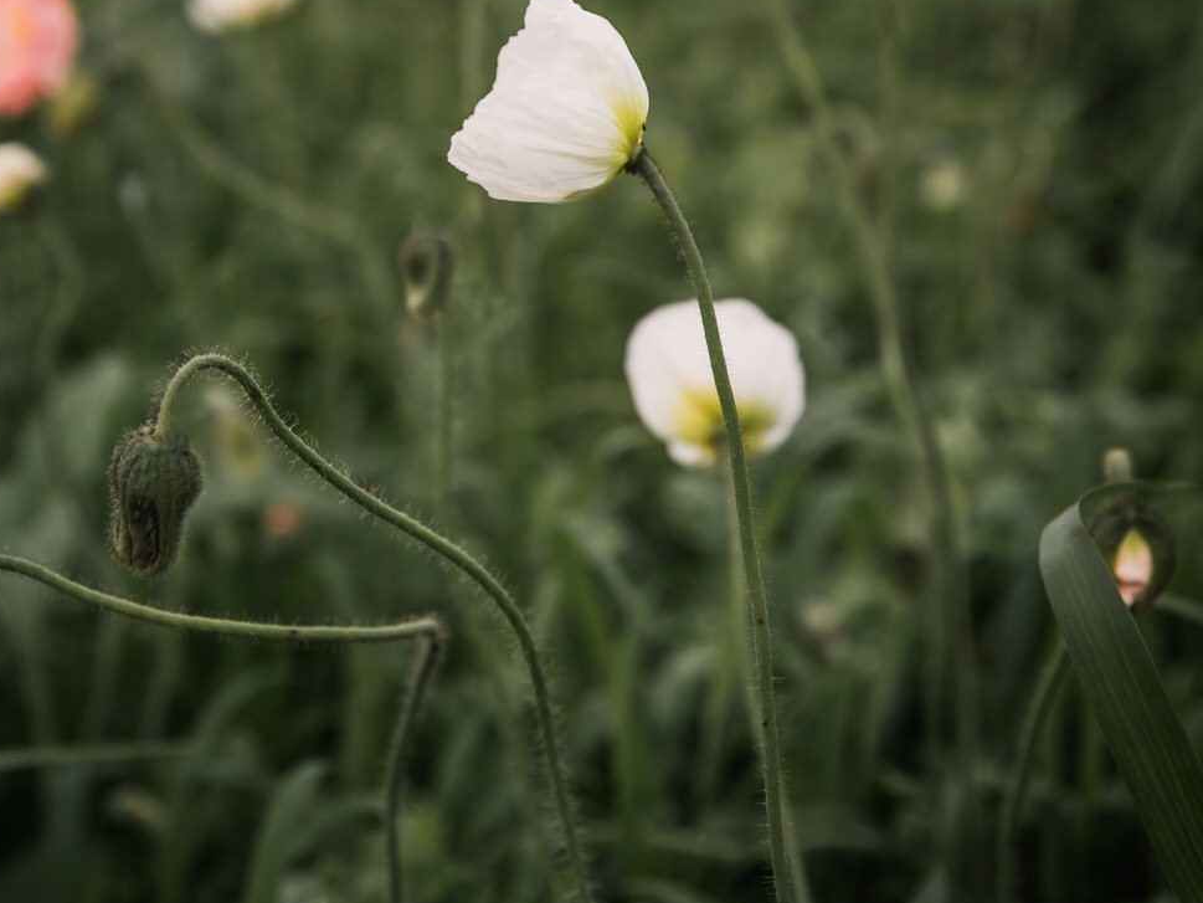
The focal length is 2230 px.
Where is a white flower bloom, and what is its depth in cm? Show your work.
Location: (555, 108)
Edges: (499, 200), (607, 21)
Span in the image = √((607 − 499)² + (200 − 21)²) = 209 px
Physical span ≈ 3.7 cm
Distance from the camera = focal length × physical span / span in the image = 2230 × 3.7 / 209 = 39.5 cm
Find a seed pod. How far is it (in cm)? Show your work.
Location: (150, 497)
Edges: (143, 573), (153, 425)
Span in the image = √((153 − 143)² + (573 − 425)²) = 148 px
Physical span ≈ 2.6 cm
Distance from the camera = focal length × physical span / span in the image = 2230 × 2.6 / 148 = 39.2 cm
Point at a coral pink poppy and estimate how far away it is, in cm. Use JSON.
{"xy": [9, 21], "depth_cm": 71.6}
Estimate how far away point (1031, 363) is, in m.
0.796
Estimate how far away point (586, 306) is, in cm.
86.4
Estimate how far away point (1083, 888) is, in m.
0.569
